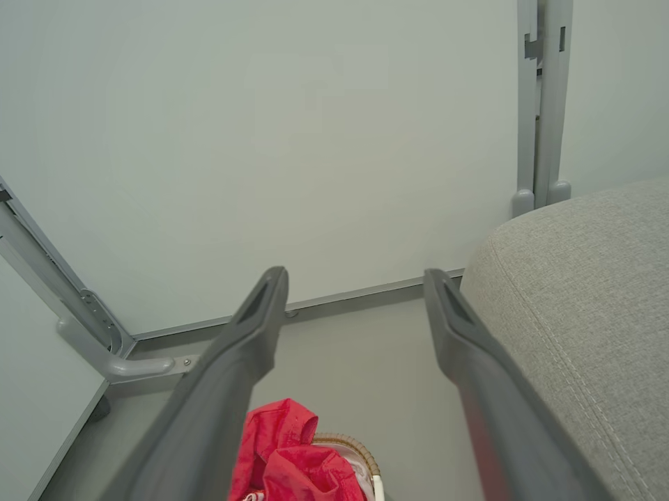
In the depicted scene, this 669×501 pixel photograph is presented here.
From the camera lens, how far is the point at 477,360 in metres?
0.075

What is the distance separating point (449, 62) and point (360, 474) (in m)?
0.604

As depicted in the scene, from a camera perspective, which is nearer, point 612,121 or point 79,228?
point 612,121

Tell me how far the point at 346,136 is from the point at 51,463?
0.786m

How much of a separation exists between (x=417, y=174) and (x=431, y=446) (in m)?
0.462

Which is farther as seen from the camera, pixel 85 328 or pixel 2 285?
pixel 85 328

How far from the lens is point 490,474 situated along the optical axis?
62mm

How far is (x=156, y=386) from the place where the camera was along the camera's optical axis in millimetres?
807

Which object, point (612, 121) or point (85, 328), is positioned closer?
point (612, 121)

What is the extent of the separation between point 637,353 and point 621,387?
26mm

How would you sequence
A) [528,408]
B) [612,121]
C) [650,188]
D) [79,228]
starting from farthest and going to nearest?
[79,228], [612,121], [650,188], [528,408]

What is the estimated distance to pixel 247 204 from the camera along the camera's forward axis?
0.672 m

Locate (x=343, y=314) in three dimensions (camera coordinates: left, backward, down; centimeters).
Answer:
(-2.4, -83.8, 15.7)

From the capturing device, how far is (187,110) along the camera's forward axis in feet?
1.906

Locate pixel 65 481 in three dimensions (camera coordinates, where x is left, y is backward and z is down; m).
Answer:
(0.530, -0.658, 0.456)

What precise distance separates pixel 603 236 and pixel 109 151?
74.8cm

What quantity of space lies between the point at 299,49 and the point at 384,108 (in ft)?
0.541

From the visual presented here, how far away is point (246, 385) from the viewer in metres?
0.078

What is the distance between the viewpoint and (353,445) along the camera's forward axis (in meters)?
0.415

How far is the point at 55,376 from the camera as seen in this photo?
2.104 ft

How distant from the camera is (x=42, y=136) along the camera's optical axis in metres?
0.603

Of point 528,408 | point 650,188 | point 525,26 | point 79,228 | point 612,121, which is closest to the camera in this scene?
point 528,408

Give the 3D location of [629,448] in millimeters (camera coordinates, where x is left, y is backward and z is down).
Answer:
(-173, -188, 116)
